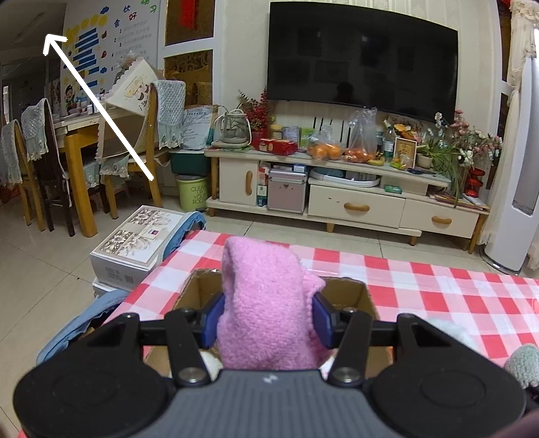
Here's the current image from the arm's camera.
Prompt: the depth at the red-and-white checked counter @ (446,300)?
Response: 15.4 inches

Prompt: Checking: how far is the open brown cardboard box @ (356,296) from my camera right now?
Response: 11.5 inches

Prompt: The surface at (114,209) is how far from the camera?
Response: 62.0 inches

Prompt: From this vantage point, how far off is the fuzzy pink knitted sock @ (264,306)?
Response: 4.5 inches

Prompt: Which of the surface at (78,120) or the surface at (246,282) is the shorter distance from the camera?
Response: the surface at (246,282)

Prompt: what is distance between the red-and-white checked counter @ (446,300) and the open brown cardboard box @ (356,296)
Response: 10.1 inches

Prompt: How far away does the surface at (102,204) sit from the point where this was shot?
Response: 66.5 inches

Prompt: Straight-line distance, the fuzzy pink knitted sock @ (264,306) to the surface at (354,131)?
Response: 56.0 inches

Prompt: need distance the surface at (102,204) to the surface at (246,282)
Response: 79.2 inches

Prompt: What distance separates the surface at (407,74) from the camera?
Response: 47.4 inches

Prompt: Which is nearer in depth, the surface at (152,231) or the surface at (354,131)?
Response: the surface at (152,231)

